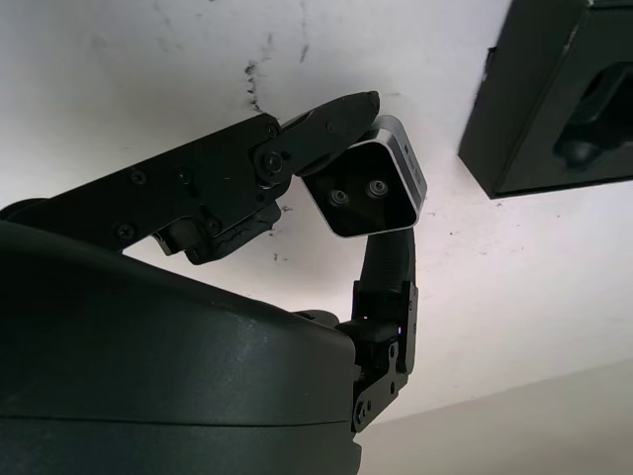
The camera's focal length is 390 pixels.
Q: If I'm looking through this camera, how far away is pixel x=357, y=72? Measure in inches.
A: About 6.5in.
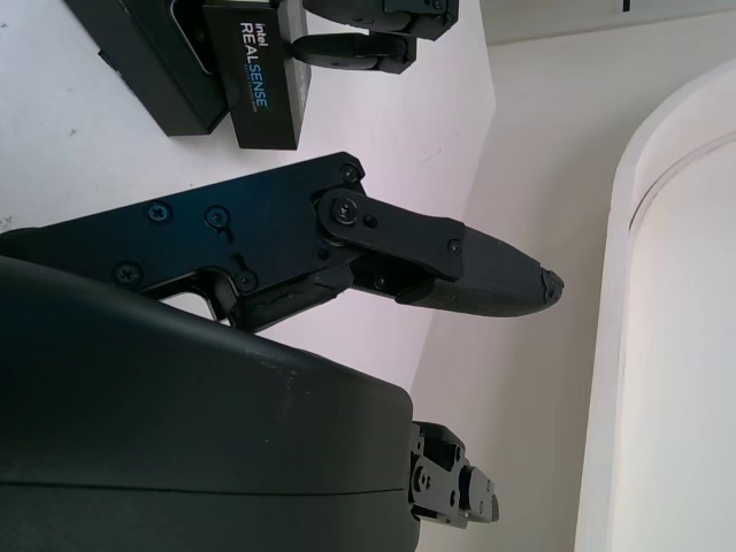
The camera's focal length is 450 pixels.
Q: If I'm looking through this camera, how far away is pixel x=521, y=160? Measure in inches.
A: About 34.5in.
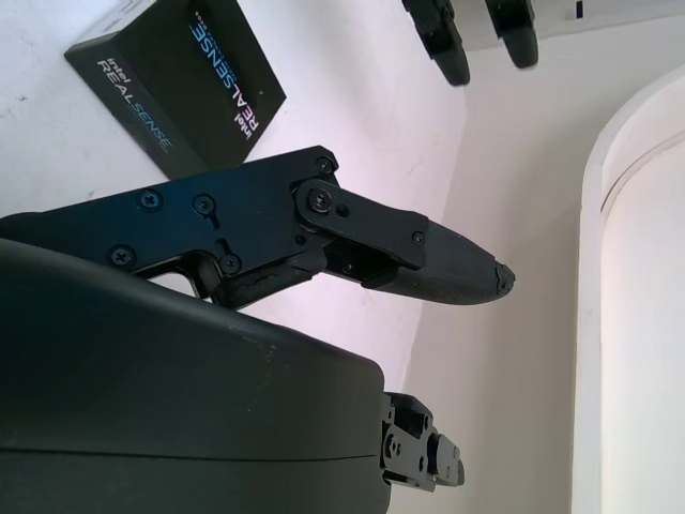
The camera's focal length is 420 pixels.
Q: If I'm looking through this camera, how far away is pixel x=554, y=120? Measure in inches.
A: About 33.9in.
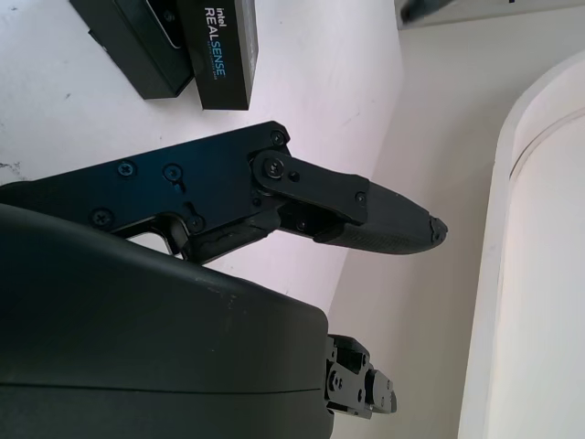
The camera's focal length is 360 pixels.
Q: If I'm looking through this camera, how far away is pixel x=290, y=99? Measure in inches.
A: About 18.8in.
